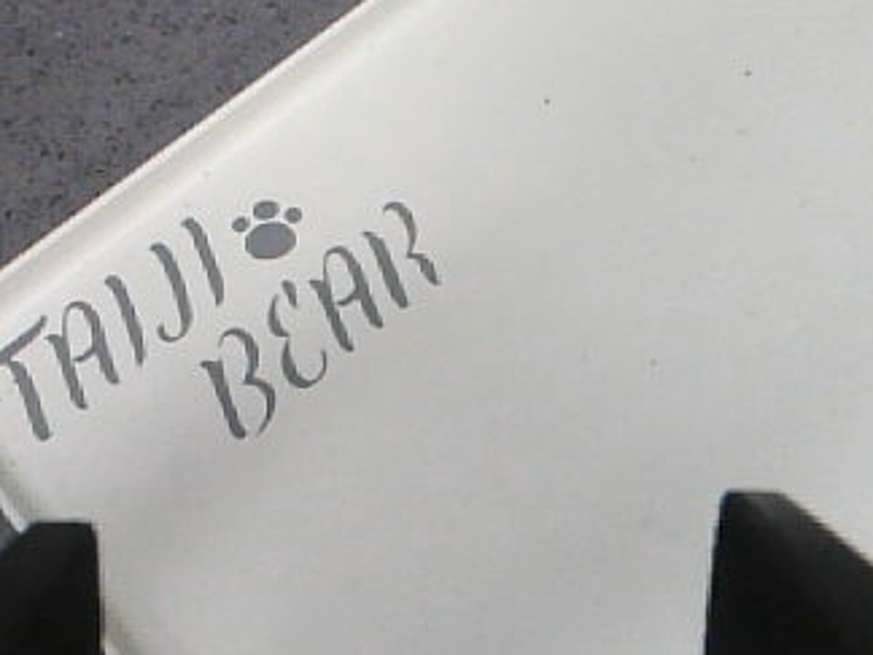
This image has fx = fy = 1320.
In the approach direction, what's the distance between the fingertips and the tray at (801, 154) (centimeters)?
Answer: 29 cm
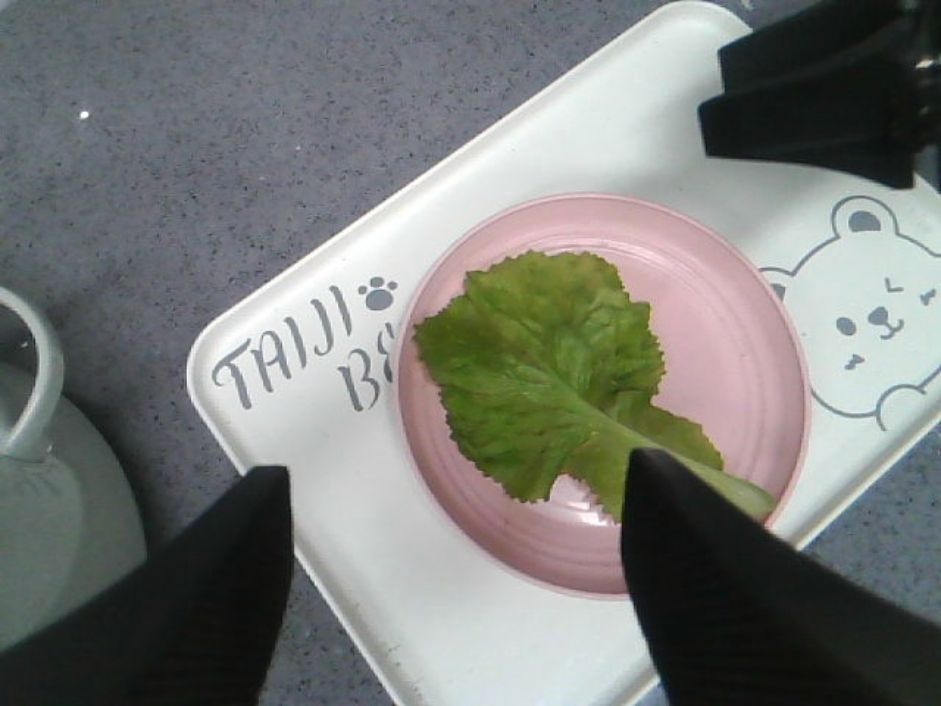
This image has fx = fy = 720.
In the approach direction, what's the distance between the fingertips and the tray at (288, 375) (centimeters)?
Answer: 24 cm
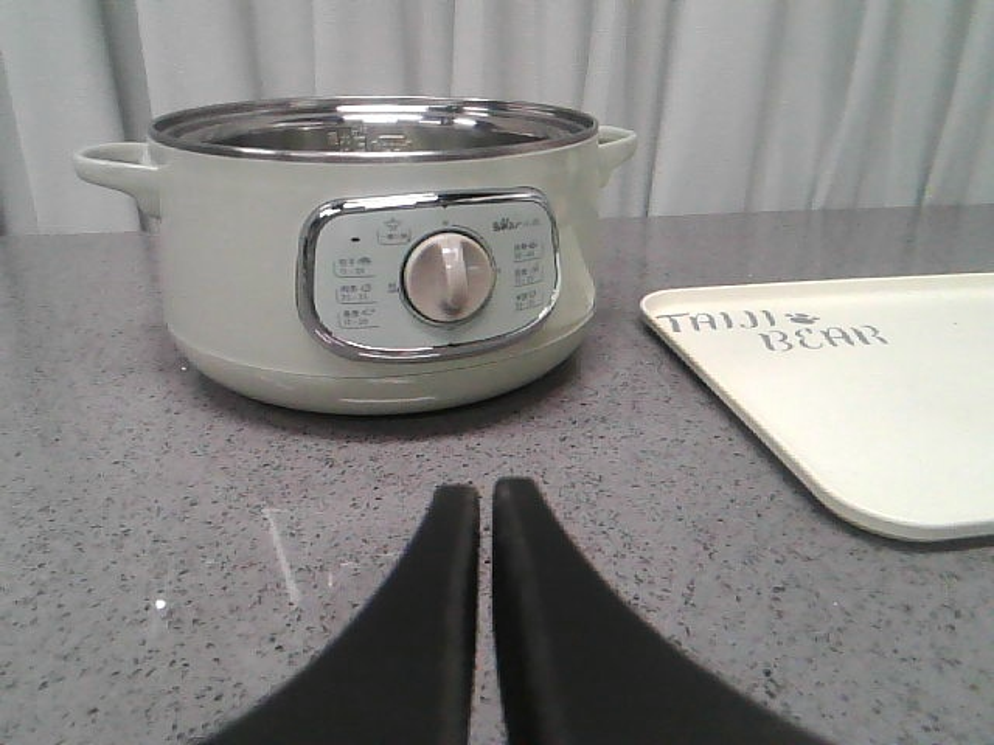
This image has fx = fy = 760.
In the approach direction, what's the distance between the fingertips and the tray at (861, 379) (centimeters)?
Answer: 28 cm
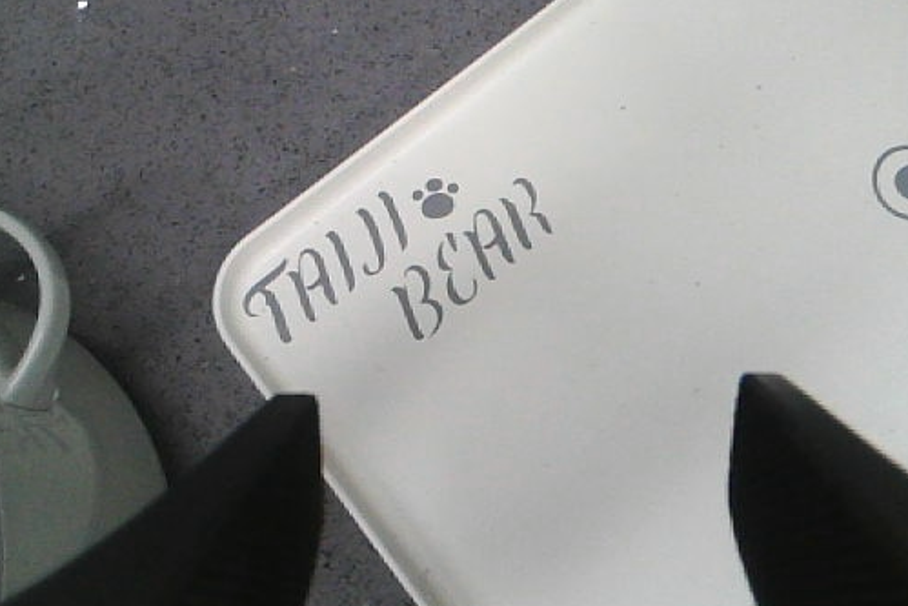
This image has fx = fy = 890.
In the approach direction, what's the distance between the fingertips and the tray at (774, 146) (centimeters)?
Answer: 29 cm
